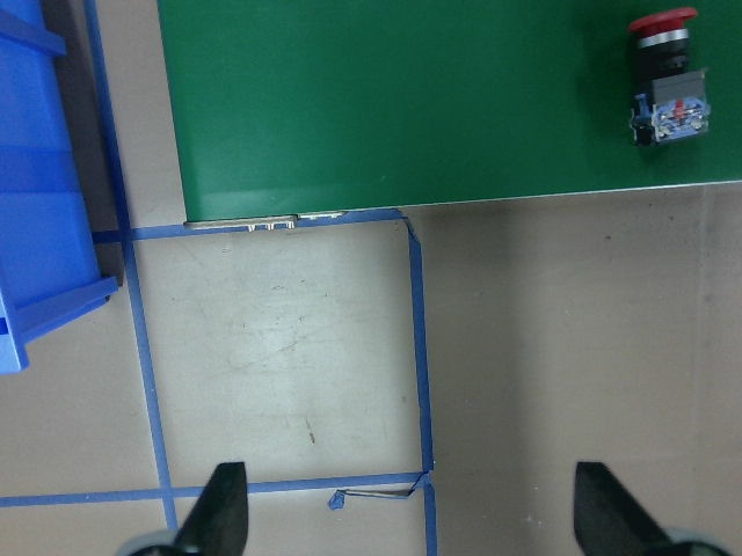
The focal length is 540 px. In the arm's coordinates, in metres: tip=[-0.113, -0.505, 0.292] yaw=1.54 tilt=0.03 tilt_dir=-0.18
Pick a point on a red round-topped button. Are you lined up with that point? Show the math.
Red round-topped button: at (670, 20)
Spot straight below the gripper: (392, 299)
Offset right in the image ≈ 0.170 m
Offset up in the image ≈ 0.188 m
Image right, in the arm's axes = (cos(yaw), sin(yaw)) = (cos(1.54), sin(1.54)) = (0.031, 1.000)
Image up, in the arm's axes = (-sin(yaw), cos(yaw)) = (-1.000, 0.031)
Move = offset right × image right + offset up × image up = 0.170 × (0.031, 1.000) + 0.188 × (-1.000, 0.031) = (-0.183, 0.176) m
New position = tip + move = (-0.113, -0.505) + (-0.183, 0.176) = (-0.296, -0.329) m
Length of the move = √((-0.183)² + 0.176²) = 0.254 m
Lined up (within 0.02 m)? 0.254 ≥ 0.02, so no
